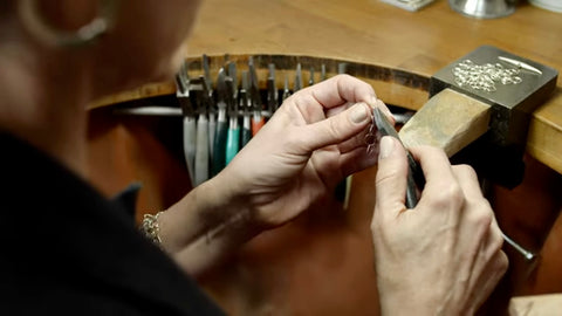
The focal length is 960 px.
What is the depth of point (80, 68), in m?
0.58
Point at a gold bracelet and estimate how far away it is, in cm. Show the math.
Pixel: (151, 228)
Edges: (149, 214), (158, 246)
Size in pixels = sqrt((158 - 149)^2 + (246 - 214)^2) = 33 px
Real size: about 3.1 cm
Depth = focal length * real size / size in pixels = 960 * 3.1 / 33 = 90.2 cm
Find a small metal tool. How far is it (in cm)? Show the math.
Pixel: (187, 119)
Edges: (182, 64), (193, 183)
Size in pixels = sqrt((193 - 182)^2 + (183 - 64)^2) = 120 px
Real size: about 12.6 cm
Depth = focal length * real size / size in pixels = 960 * 12.6 / 120 = 100.8 cm
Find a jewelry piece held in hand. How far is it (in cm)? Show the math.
Pixel: (371, 136)
Edges: (369, 153), (372, 115)
Size in pixels = sqrt((372 - 369)^2 + (153 - 115)^2) = 38 px
Real size: about 3.5 cm
Depth = focal length * real size / size in pixels = 960 * 3.5 / 38 = 88.4 cm
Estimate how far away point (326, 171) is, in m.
0.92
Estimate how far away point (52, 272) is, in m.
0.56
